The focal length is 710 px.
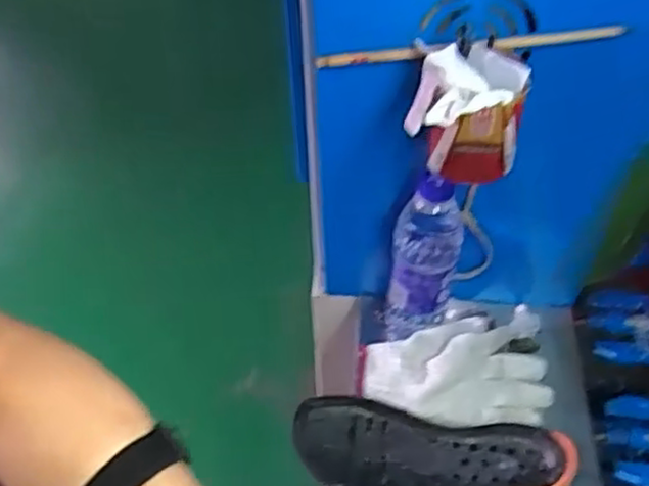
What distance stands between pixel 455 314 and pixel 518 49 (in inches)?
12.55

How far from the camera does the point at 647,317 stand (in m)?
0.812

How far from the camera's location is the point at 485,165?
1.821 ft

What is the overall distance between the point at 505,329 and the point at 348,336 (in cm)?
18.9

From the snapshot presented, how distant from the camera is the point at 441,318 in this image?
772mm

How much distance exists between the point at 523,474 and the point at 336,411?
0.180 m

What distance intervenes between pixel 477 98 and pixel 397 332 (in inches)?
13.23

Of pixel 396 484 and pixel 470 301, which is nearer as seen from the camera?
pixel 396 484

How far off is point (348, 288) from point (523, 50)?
357 millimetres

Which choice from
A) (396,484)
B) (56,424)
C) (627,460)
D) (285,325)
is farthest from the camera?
(285,325)

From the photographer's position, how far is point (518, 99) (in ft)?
1.697

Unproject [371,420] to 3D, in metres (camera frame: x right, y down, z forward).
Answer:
(0.046, 0.173, 0.696)

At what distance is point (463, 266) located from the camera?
758 mm

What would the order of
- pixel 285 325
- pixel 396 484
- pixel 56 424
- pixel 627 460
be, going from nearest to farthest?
pixel 56 424 → pixel 396 484 → pixel 627 460 → pixel 285 325

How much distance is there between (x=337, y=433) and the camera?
0.683 metres

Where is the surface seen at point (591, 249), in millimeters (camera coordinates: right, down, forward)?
(274, 7, 744)

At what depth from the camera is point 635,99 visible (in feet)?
2.003

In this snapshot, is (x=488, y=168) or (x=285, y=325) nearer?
(x=488, y=168)

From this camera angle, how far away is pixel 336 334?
2.805 feet

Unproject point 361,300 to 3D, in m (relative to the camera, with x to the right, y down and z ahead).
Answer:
(0.043, 0.067, 0.827)

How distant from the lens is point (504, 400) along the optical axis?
2.323 feet

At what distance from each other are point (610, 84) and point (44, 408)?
0.506 metres

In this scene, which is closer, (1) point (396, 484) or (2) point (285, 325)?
(1) point (396, 484)
